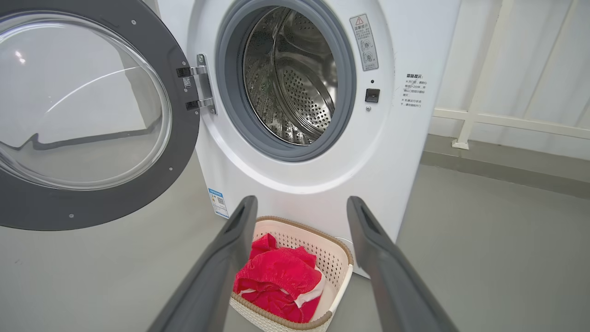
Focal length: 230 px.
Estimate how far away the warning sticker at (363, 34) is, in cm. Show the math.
Actual size: about 8.4 cm
Opposite edges: (358, 15), (372, 69)
Apparent size = sqrt((372 - 358)^2 + (69 - 15)^2) = 56 px
Distance = focal length * actual size / apparent size = 230 * 8.4 / 56 = 34.5 cm
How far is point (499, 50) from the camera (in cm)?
93.5
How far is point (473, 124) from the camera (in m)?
1.073
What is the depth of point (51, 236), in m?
0.826
